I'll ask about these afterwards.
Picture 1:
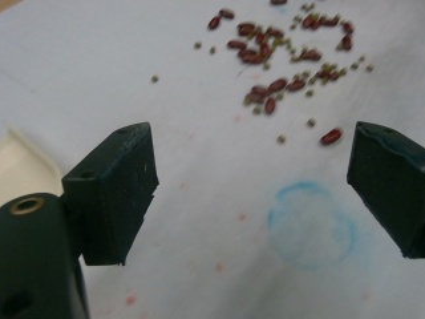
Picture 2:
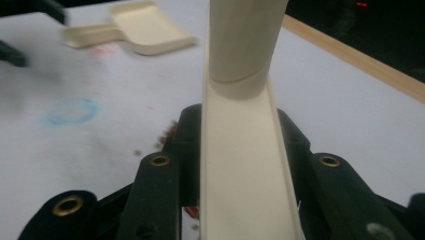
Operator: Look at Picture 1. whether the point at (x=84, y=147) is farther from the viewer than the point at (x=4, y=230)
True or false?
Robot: true
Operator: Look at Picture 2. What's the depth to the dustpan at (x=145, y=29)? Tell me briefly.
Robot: Around 40.7 cm.
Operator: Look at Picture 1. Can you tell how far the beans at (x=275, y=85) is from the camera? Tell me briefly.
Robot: Close to 20.6 cm.
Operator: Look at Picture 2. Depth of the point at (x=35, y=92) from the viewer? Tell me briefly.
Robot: Approximately 28.0 cm.
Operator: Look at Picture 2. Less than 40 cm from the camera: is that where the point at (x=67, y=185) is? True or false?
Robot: true
